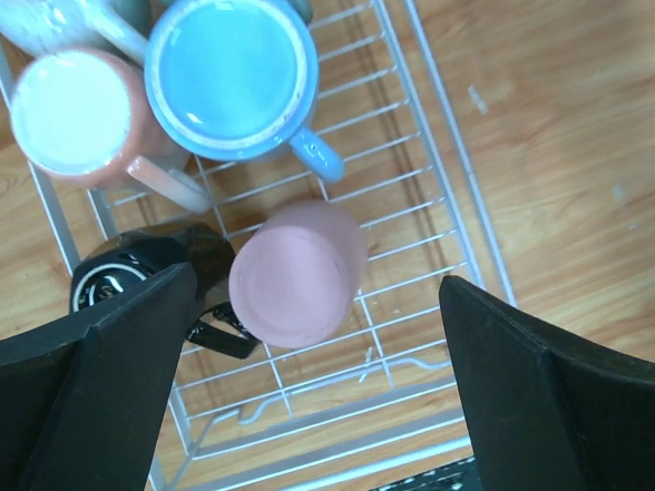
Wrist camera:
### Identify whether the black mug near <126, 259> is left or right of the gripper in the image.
Left.

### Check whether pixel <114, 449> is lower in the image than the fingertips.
Yes.

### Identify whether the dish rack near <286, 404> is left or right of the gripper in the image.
Left.

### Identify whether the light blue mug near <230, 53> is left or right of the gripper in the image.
Left.

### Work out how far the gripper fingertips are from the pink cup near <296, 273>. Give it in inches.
2.3 inches.

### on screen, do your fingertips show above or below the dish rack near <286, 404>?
Above.

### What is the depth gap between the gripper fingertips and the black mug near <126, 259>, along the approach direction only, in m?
0.050 metres.

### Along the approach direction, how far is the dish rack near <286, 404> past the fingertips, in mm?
46 millimetres.

